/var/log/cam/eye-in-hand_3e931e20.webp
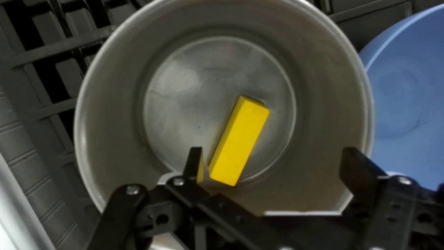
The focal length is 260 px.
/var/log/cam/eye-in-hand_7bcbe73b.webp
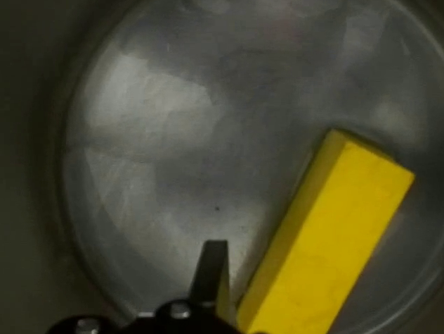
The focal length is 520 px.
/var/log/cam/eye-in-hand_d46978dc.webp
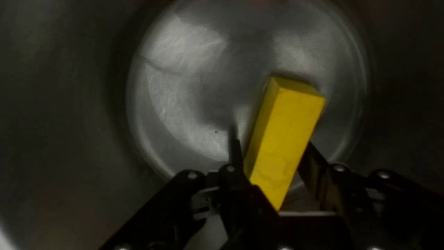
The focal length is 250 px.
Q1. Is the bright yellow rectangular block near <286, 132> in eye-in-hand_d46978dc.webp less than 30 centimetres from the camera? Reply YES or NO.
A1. YES

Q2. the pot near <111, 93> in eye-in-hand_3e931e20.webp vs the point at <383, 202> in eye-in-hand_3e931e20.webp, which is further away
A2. The pot near <111, 93> in eye-in-hand_3e931e20.webp, by depth.

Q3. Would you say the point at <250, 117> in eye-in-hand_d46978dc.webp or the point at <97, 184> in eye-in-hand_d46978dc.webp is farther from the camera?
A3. That would be the point at <250, 117> in eye-in-hand_d46978dc.webp.

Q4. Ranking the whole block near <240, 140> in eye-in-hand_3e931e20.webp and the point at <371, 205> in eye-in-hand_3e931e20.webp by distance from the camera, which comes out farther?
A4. The whole block near <240, 140> in eye-in-hand_3e931e20.webp is further.

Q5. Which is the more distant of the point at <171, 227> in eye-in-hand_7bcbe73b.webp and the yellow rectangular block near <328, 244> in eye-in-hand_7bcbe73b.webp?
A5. That's the point at <171, 227> in eye-in-hand_7bcbe73b.webp.

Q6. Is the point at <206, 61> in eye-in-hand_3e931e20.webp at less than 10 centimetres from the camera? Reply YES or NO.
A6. NO

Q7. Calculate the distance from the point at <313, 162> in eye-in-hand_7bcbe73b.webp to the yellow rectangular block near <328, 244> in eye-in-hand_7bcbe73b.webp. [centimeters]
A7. Somewhere around 3.3 centimetres.

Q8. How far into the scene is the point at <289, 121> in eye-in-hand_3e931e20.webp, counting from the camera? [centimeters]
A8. Approximately 26.0 centimetres.

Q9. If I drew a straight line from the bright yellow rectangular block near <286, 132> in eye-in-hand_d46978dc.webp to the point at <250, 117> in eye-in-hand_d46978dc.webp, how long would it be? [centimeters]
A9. Straight line: 3.2 centimetres.

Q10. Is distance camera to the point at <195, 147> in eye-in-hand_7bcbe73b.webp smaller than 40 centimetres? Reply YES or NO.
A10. YES

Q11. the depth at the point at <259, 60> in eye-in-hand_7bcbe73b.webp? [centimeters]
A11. Estimated at 18.2 centimetres.

